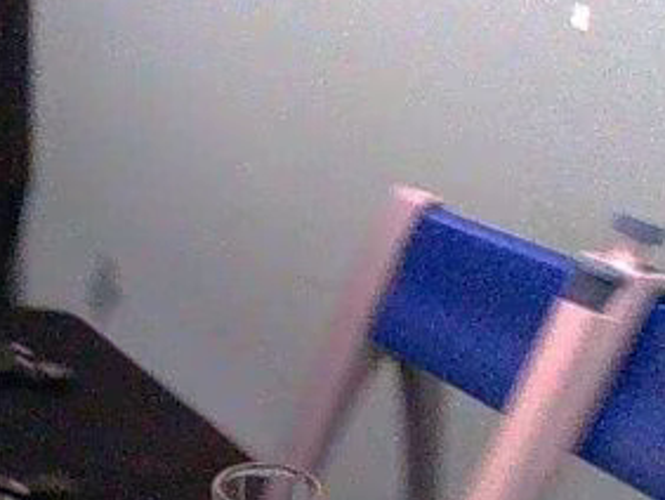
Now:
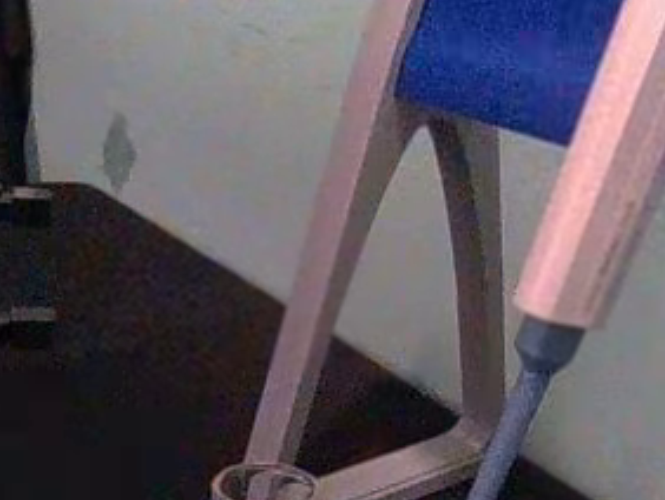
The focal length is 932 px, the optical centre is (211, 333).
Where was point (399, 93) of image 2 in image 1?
[373, 338]
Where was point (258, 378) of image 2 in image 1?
out of view
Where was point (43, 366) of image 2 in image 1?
out of view
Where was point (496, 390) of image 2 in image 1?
out of view
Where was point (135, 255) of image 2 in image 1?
[116, 395]
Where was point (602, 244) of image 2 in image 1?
out of view
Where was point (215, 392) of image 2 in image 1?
out of view
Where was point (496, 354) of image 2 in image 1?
out of view
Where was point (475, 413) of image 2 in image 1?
out of view
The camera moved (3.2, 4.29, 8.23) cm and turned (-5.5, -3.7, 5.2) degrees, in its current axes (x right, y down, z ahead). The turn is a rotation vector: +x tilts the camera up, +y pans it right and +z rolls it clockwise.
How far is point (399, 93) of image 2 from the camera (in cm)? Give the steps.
Same point in image 1: (373, 338)
Lens distortion: small
Without the rotation = (373, 338) rotated by (5.5, 3.7, -5.2) degrees = (432, 230)
Parallax in y = 230 - 93 = 137 px
Pixels from centre = 230 - 333 = -103 px
Depth = (focal length · move down - pixels from centre · move ahead) / parallax = (932 · 4.29 - (-103) · 8.23) / 137 = (3998.28 - (-847.69)) / 137 = 4845.97 / 137 = 35.4 cm
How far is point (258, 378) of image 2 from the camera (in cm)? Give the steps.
Same point in image 1: out of view, so can't triangulate
Depth by eye ≈ 57.0 cm
